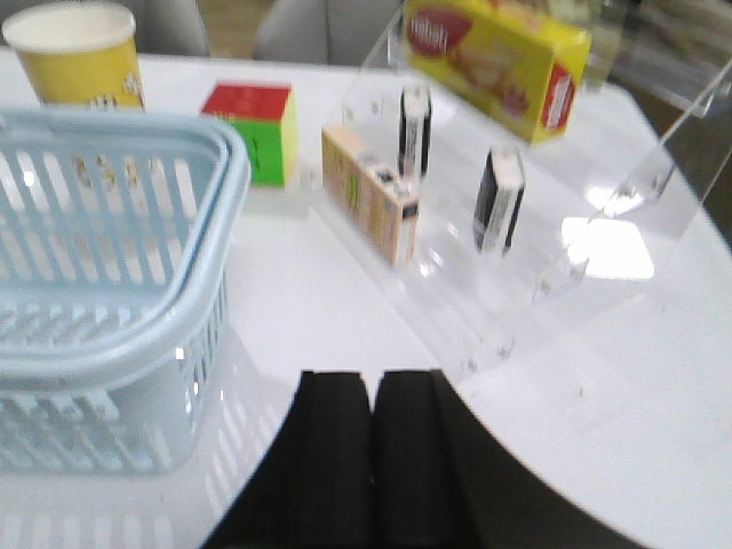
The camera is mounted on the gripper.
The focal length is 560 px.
Between the spot at [491, 237] and the spot at [208, 213], how far is it in centimetres? No need to be exact.
Answer:
~23 cm.
Between the spot at [486, 66] and the spot at [557, 135], how far is it in centimetres? No need to be exact.
Answer:
~8 cm.
Between the spot at [480, 361] and the spot at [198, 423], how far is it in centimetres? No need to be exact.
Answer:
~23 cm.
What's the depth of the spot at [198, 423] in this frame in centimetres? No need to be exact.
Answer:
~41 cm.
How far from the camera would you say the spot at [557, 135] is in centimetres? No need to be exact.
Answer:
~47 cm.
Which object lies further away from the lens, the spot at [486, 66] or the spot at [47, 98]?
Answer:
The spot at [47, 98].
Tell me how far into the scene the spot at [208, 213] sits, measured from the camera. (in centimetres) No need to be exact.
Answer:
~33 cm.
